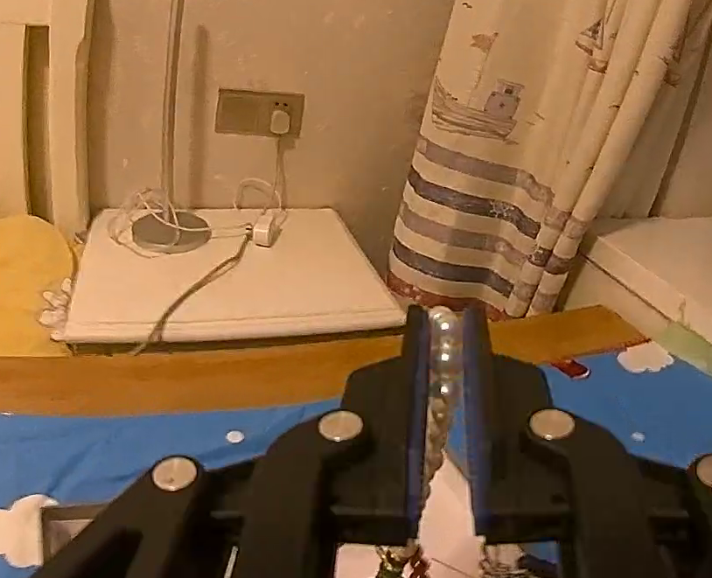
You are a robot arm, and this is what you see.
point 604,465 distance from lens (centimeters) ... 6.9
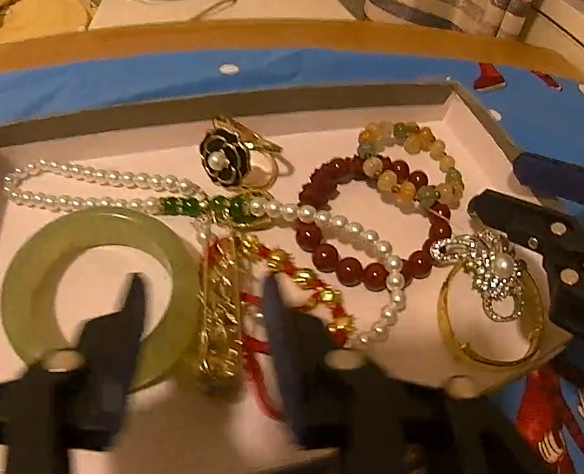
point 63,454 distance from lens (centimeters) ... 5.3
